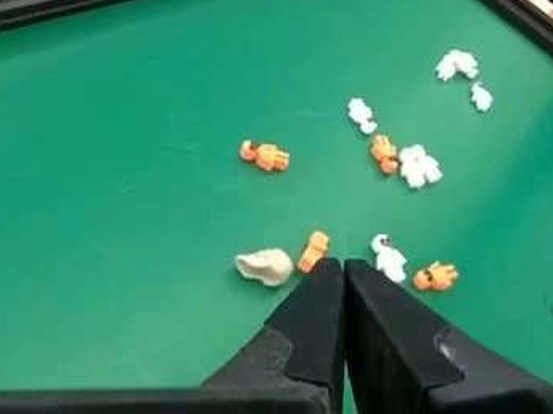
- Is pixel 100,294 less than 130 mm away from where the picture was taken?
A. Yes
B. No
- B
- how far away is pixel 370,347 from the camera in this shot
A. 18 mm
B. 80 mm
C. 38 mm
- B
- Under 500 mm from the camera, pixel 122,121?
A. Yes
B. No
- A
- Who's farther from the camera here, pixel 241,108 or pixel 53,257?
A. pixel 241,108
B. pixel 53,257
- A
